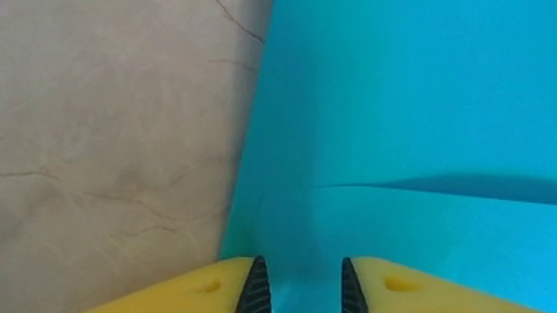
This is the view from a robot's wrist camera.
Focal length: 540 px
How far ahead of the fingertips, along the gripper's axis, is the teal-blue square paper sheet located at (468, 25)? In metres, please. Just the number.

0.028

